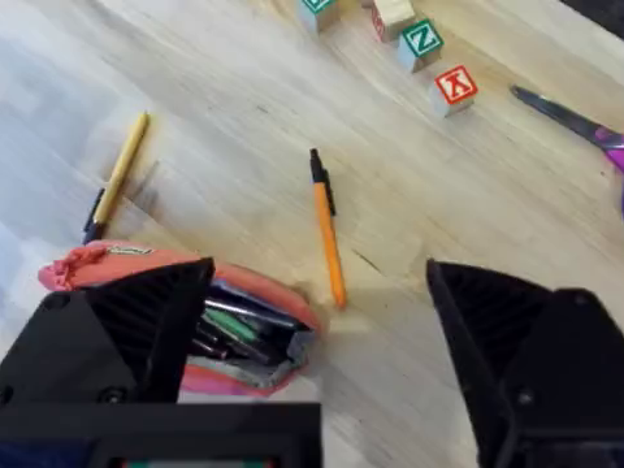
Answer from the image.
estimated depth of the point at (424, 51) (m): 0.423
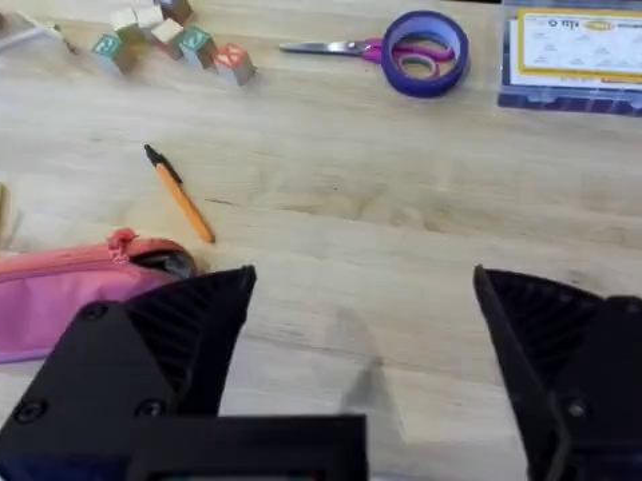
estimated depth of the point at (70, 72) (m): 0.630
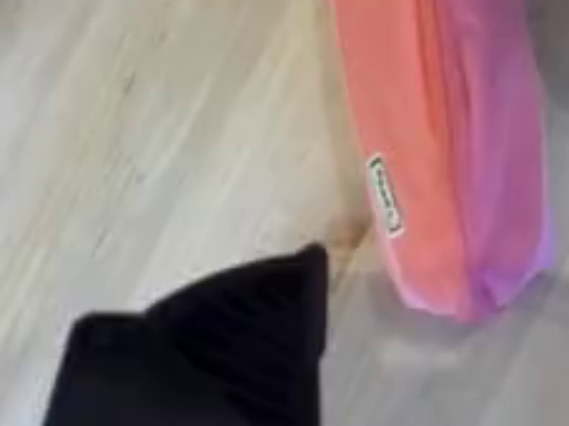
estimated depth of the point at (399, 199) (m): 0.388
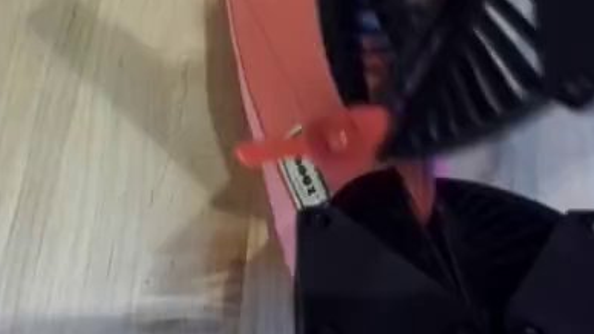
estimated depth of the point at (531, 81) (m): 0.134
